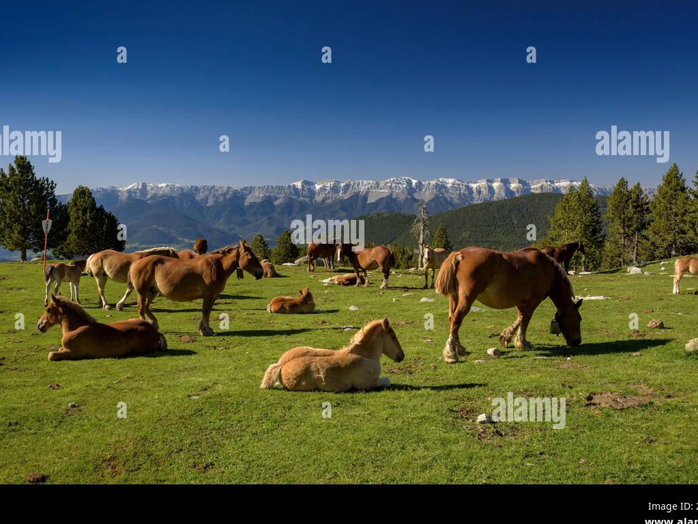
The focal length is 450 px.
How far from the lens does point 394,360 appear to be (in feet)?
33.6

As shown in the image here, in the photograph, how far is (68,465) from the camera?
20.3 ft

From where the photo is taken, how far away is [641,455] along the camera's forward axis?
634 centimetres

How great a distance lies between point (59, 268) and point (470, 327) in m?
19.3

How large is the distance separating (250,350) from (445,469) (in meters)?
8.29

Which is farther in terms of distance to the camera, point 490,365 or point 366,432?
point 490,365

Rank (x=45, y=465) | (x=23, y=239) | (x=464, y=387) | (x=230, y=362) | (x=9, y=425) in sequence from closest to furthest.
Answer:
(x=45, y=465) < (x=9, y=425) < (x=464, y=387) < (x=230, y=362) < (x=23, y=239)

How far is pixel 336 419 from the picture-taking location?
7755mm

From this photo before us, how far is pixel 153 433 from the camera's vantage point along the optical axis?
7155 mm

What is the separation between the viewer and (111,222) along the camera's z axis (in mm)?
72539

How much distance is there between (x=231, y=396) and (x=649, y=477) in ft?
22.3

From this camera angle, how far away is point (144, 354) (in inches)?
505

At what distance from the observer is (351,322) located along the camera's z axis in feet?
58.8

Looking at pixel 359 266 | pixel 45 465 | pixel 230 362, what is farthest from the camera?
pixel 359 266

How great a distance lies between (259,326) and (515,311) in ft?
36.2

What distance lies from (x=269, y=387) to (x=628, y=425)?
21.0 ft

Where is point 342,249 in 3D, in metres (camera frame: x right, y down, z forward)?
(-0.59, -0.97, 36.18)

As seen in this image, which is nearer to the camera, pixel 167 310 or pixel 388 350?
pixel 388 350

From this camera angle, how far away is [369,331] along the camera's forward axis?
32.5ft

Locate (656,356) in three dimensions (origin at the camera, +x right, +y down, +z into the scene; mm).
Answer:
(7382, 2271, 11208)

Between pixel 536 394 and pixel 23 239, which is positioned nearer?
pixel 536 394

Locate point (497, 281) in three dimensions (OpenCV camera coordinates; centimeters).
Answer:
(381, 50, 1186)

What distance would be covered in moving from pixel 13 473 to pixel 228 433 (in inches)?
116
